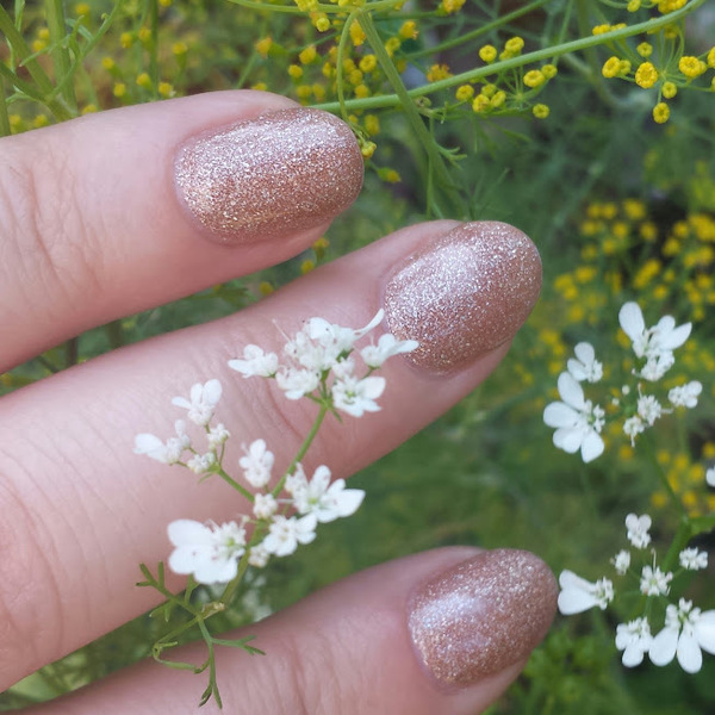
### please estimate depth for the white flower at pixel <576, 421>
It's 0.132 m away.

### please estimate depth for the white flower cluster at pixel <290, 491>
It's 0.107 m away.

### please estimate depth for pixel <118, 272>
It's 0.132 m away.

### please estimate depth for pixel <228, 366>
It's 0.133 m away.

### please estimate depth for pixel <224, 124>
It's 0.129 m away.

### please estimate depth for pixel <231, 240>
It's 0.130 m away.

